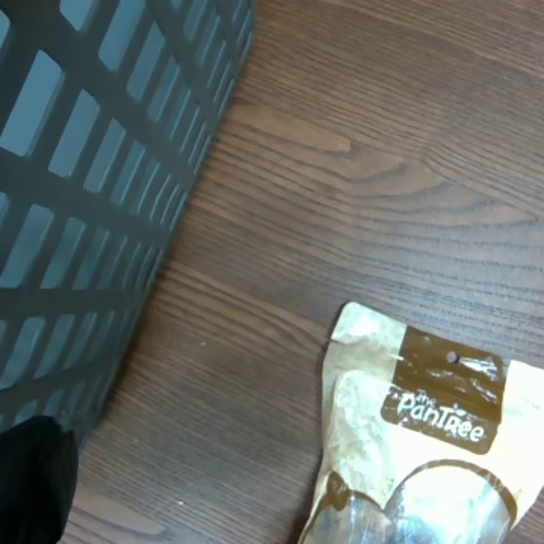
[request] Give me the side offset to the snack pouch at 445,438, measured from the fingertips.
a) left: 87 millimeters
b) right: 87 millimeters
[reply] b
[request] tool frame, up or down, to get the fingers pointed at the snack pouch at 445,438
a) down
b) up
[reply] a
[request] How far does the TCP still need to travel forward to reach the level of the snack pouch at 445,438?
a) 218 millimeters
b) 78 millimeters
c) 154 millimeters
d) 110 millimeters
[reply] c
